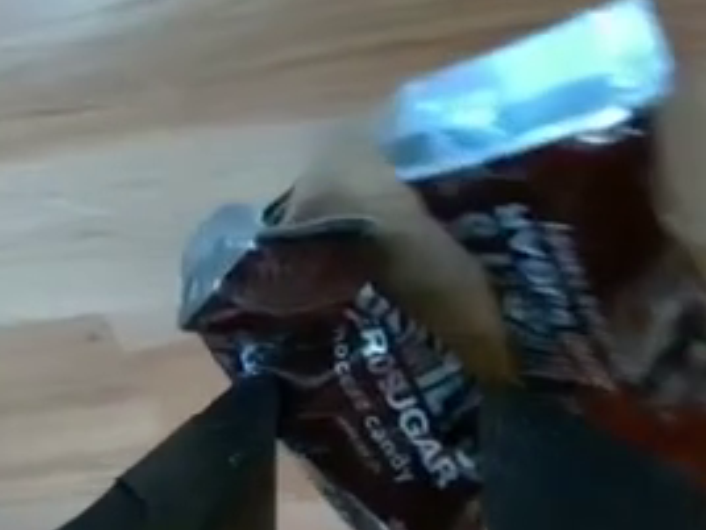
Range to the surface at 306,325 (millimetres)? ~104 mm
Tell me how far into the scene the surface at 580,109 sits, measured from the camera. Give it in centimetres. ~8.6 cm
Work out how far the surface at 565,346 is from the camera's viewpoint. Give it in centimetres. ~10.5 cm
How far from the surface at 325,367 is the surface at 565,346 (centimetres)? ~2.9 cm
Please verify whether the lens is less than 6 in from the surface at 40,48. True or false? True
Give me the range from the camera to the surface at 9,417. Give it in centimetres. ~15.1 cm
